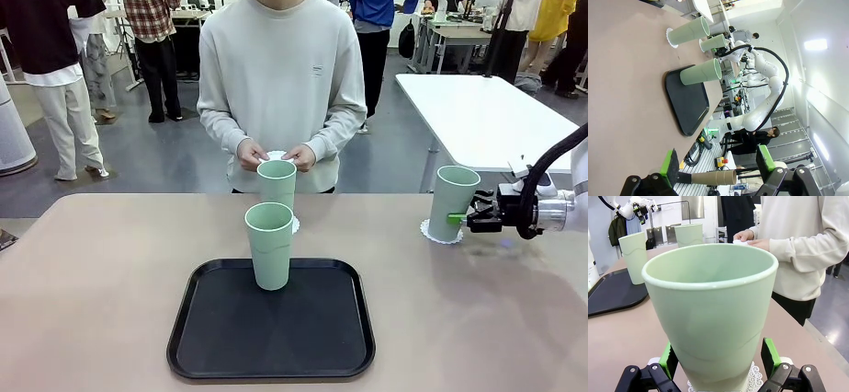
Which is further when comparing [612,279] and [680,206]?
[680,206]

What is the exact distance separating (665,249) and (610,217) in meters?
3.760

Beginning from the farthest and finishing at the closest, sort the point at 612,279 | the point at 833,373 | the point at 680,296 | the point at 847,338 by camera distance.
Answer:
the point at 847,338
the point at 612,279
the point at 833,373
the point at 680,296

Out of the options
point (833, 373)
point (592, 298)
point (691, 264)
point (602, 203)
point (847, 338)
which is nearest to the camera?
point (691, 264)

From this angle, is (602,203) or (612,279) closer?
(612,279)

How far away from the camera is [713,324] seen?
0.066 meters

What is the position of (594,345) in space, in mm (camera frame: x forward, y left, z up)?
(222, 248, -100)

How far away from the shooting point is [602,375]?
168 millimetres

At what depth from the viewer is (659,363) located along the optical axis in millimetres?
94

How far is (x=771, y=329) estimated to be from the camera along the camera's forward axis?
259 mm

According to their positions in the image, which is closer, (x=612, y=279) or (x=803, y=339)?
(x=803, y=339)

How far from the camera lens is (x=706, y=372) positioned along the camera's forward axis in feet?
0.299

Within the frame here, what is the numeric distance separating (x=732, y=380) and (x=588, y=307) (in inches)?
18.17

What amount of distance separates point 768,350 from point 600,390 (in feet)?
0.776

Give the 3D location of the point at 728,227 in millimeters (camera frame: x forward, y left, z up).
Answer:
(2175, -154, 998)

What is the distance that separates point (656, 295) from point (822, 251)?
48.4 cm

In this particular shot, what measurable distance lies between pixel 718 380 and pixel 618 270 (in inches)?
26.39

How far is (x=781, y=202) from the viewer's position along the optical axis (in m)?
0.446

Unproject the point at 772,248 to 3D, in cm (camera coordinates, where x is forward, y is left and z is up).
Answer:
(44.6, -16.6, 14.2)

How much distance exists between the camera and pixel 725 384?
0.103 meters

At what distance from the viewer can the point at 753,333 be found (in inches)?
3.19

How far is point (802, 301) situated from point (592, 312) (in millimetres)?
681

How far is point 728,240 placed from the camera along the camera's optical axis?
7.723ft
